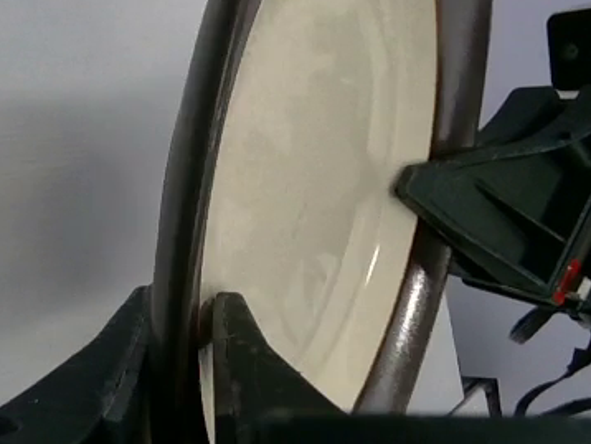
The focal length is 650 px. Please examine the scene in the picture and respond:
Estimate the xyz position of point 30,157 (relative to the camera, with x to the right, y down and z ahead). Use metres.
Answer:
(-0.148, -0.036, 0.346)

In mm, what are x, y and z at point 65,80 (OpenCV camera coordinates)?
(-136, -84, 370)

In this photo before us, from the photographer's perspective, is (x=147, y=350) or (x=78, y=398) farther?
(x=147, y=350)

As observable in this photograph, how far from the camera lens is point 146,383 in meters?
0.100

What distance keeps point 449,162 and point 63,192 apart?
21.8cm

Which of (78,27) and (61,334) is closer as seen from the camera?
(61,334)

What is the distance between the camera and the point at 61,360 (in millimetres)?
348

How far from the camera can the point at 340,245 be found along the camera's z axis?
0.748 ft

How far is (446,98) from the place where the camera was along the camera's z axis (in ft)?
0.842

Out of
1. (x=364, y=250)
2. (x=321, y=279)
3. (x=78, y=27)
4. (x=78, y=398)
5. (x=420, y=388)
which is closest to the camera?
(x=78, y=398)

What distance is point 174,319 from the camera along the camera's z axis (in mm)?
102

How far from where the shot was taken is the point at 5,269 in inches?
12.89

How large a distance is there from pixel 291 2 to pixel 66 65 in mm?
258

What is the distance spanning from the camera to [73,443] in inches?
2.32

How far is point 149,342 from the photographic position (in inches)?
4.17

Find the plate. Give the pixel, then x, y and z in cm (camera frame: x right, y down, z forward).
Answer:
[321, 137], at (0.7, -2.5, 19.5)

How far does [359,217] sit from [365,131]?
0.103ft

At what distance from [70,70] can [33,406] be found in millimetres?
334
